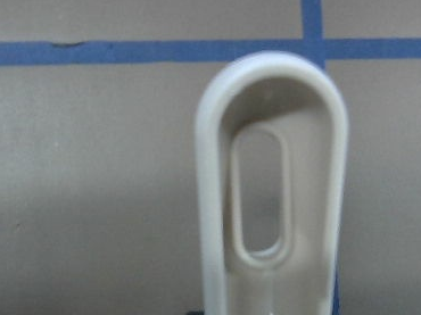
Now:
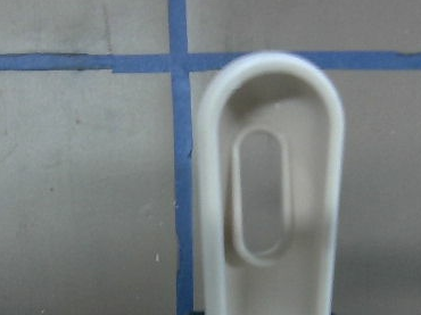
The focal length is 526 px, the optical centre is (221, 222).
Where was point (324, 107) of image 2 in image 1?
moved
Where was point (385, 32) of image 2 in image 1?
[33, 16]
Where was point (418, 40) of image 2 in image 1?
[77, 25]
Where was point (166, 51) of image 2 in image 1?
out of view
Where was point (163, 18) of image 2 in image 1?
out of view
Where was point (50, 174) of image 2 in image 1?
out of view
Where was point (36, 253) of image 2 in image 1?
out of view
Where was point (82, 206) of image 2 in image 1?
out of view
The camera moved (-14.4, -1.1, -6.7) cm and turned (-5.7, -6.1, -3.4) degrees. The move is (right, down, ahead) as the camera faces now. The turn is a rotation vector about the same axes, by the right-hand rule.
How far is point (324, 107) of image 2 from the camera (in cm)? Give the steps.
In image 1: it moved, so can't triangulate
Depth by eye ~ 13.8 cm
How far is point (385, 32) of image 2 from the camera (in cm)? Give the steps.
In image 1: (33, 16)
Lens distortion: small
With the camera's turn undone = (33, 16) rotated by (5.7, 6.1, 3.4) degrees = (101, -49)
Parallax in x = 101 - 385 = -284 px
Pixels from centre = 101 - 221 = -120 px
Depth = (focal length * move right - pixels from centre * move ahead) / parallax = (526 * (-14.4) - (-120) * (-6.7)) / (-284) = (-7574.4 - 804) / (-284) = -8378.4 / (-284) = 29.5 cm
